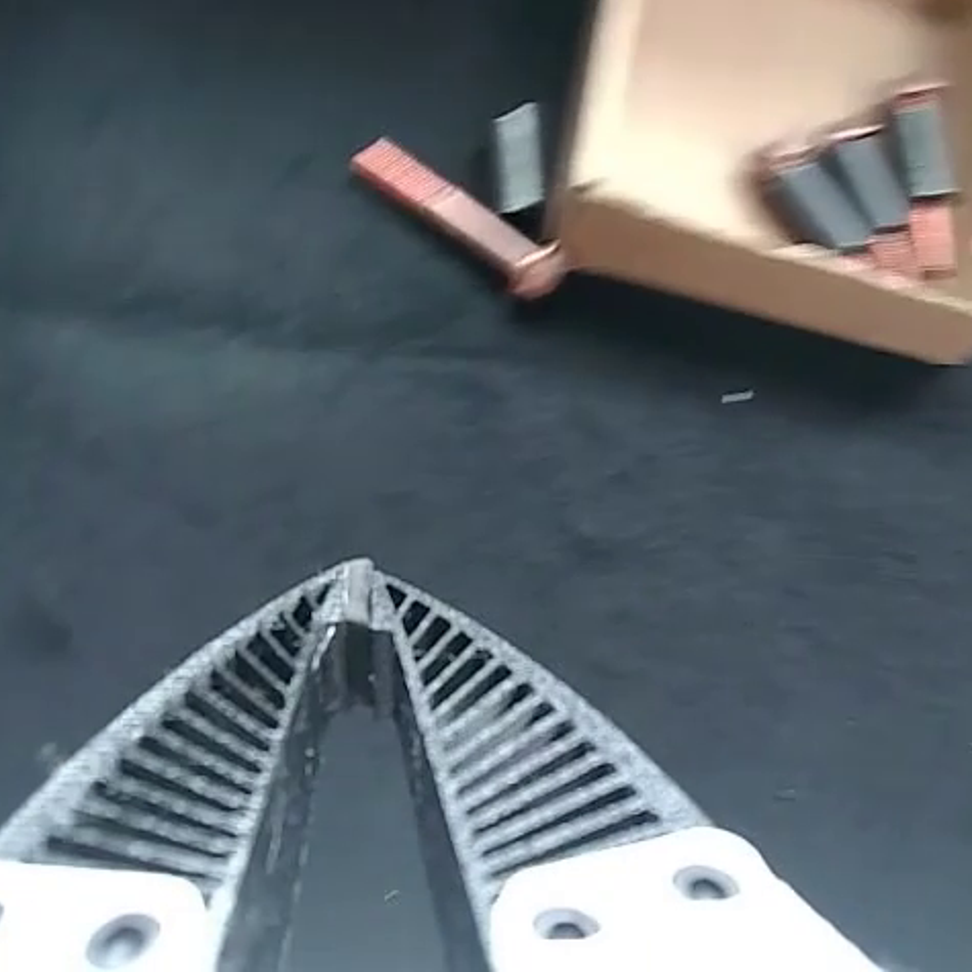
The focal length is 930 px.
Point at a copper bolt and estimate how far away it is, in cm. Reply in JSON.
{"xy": [533, 267], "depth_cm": 28.0}
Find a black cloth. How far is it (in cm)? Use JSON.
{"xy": [146, 373], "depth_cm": 26.3}
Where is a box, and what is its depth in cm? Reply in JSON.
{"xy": [696, 76], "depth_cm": 30.9}
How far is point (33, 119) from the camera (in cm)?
27.7
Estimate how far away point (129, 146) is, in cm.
28.1
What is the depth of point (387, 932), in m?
0.237
